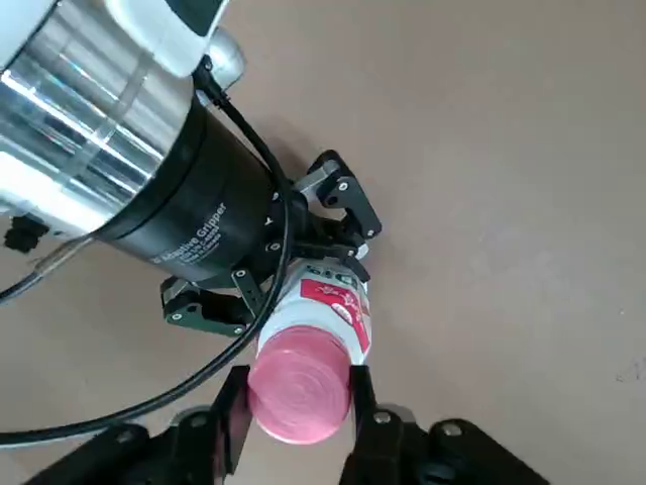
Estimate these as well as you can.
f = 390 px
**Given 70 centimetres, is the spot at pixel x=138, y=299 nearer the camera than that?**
yep

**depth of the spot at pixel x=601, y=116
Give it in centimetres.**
Close to 31.4 centimetres.

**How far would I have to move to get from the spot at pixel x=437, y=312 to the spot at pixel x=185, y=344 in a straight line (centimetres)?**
Looks like 22.8 centimetres.

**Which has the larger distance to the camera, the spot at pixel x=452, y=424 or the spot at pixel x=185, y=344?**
The spot at pixel x=185, y=344 is the more distant one.

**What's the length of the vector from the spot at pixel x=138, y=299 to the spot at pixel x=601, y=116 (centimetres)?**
42.1 centimetres

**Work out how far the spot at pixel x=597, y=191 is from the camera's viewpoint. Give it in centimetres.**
The depth is 32.3 centimetres.

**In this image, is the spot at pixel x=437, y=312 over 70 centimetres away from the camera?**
nope

